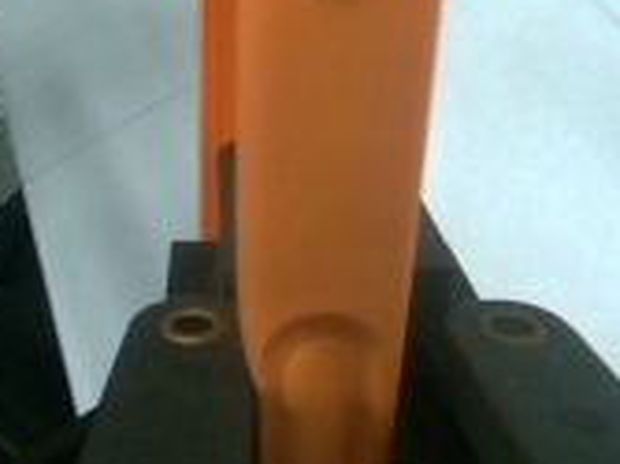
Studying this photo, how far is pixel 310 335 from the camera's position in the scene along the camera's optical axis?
6.9cm

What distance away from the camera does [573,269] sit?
8.69 inches

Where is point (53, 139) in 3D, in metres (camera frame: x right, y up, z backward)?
(-0.098, 0.035, -0.299)

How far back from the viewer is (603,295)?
21.6 centimetres

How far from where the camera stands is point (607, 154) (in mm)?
233

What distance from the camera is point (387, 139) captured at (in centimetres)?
6.2

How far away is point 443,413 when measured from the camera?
0.253ft

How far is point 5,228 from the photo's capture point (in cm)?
38.5

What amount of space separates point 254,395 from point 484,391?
0.019m

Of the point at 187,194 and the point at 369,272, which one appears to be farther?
the point at 187,194

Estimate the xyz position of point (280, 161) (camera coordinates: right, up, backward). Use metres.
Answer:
(-0.002, 0.005, -0.061)

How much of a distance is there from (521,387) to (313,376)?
0.66 inches

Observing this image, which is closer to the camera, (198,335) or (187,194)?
(198,335)

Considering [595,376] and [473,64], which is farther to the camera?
[473,64]

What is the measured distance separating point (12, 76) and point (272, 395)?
0.951 feet

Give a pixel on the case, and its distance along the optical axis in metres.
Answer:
[339,87], 0.059 metres

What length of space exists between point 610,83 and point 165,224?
14.4 centimetres

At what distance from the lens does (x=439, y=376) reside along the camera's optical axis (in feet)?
0.253
